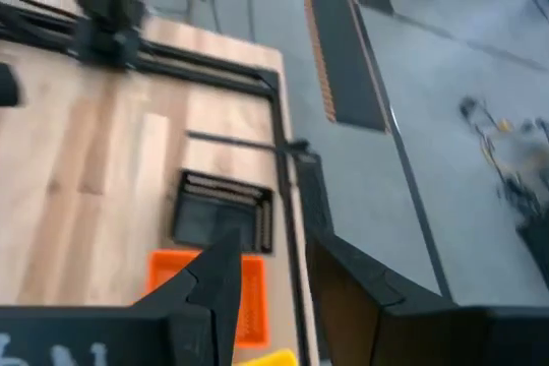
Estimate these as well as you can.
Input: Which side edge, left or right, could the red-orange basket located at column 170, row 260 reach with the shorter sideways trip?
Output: Left
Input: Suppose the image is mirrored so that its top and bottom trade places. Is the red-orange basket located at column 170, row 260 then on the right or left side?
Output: Left
